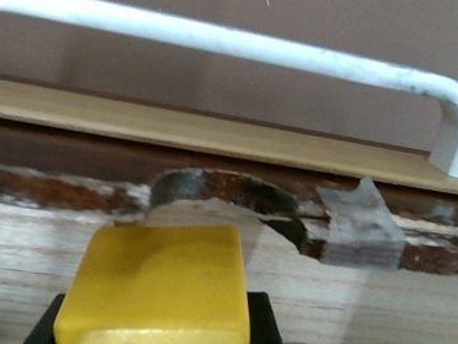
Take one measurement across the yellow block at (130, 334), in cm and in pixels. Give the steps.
True size: about 4.6 cm
Edge pixels: (55, 334), (249, 334)
Apparent size = 249 - 55 = 194 px
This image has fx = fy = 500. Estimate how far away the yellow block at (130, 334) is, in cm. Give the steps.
Distance from the camera = focal length * true size / apparent size = 500 * 4.6 / 194 = 11.9 cm
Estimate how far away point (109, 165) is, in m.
0.117
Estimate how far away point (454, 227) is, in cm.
13.0
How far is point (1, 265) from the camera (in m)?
0.185
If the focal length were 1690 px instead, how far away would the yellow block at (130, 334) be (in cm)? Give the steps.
Distance from the camera = focal length * true size / apparent size = 1690 * 4.6 / 194 = 40.1 cm
